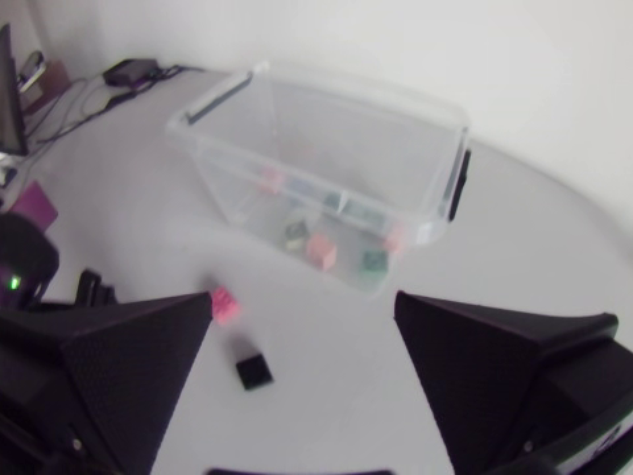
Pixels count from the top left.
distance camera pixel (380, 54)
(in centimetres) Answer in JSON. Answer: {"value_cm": 51.2}
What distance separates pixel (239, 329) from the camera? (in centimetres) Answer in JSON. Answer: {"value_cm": 35.8}
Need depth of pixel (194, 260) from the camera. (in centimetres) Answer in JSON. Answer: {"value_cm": 41.2}
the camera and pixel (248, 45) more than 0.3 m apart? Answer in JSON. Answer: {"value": true}
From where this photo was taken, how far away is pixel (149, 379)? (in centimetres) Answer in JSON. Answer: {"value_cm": 6.6}
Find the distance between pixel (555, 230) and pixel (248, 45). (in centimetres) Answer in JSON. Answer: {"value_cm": 78.1}
